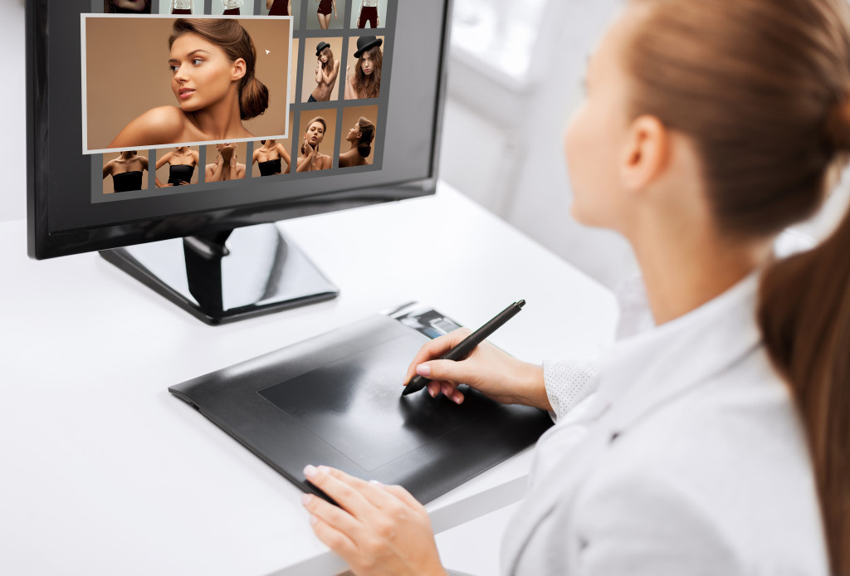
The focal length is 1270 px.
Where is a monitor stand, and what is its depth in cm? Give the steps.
Location: (227, 274)
Endpoints: (100, 255), (339, 290)
Size in the image = √((339 - 100)² + (290 - 255)²) = 242 px
Real size ≈ 23.3 cm
Depth = focal length × real size / size in the image = 1270 × 23.3 / 242 = 122.3 cm
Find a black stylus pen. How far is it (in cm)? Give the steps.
Location: (467, 344)
Endpoints: (402, 395), (525, 300)
Size in the image = √((525 - 402)² + (395 - 300)²) = 155 px
Real size ≈ 13.7 cm
Depth = focal length × real size / size in the image = 1270 × 13.7 / 155 = 112.3 cm
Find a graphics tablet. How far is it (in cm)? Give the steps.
Location: (359, 409)
Endpoints: (169, 389), (536, 436)
Size in the image = √((536 - 169)² + (436 - 389)²) = 370 px
Real size ≈ 31.0 cm
Depth = focal length × real size / size in the image = 1270 × 31.0 / 370 = 106.4 cm
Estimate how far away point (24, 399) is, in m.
1.021
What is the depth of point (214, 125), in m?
1.101
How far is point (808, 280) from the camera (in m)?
0.819
